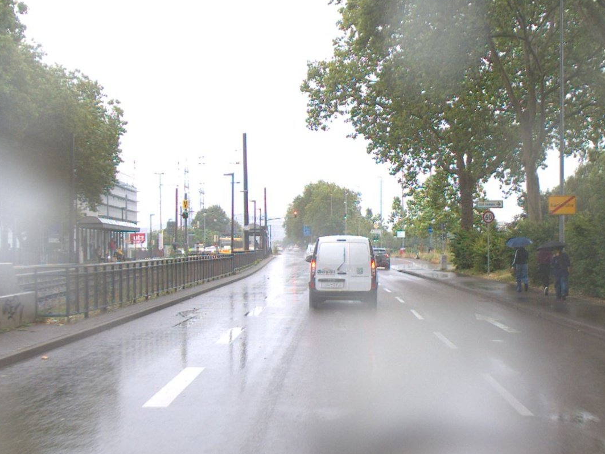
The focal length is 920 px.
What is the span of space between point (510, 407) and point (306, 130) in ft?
150

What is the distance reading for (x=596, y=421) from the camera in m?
7.04

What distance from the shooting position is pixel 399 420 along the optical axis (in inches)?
283

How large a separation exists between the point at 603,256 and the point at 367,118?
81.5 ft

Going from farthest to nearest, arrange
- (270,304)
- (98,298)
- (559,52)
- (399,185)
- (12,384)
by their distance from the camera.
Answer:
(399,185) → (559,52) → (270,304) → (98,298) → (12,384)

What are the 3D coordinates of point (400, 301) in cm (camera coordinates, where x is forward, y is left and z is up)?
(2504, -269, -193)

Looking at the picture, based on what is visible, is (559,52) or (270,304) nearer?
(270,304)

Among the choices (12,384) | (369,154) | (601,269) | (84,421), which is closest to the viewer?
(84,421)

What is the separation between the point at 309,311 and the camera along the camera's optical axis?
1975 cm

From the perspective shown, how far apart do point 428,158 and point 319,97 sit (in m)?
10.6

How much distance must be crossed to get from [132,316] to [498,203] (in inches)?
1137

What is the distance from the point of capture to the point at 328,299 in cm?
2494

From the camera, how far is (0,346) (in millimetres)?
11529

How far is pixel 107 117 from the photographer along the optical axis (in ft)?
267

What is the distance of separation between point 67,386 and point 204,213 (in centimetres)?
3612

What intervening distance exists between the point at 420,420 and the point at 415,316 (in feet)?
39.9

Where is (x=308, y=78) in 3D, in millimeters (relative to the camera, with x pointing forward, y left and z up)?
(52333, -330, 7990)

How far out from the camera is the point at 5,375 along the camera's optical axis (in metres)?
9.34

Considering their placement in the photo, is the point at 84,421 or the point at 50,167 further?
the point at 50,167

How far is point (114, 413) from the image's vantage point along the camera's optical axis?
281 inches

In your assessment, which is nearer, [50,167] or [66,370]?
[66,370]

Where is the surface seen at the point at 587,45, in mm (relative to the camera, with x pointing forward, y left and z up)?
(28898, -9076, 5522)

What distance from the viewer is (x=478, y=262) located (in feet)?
147
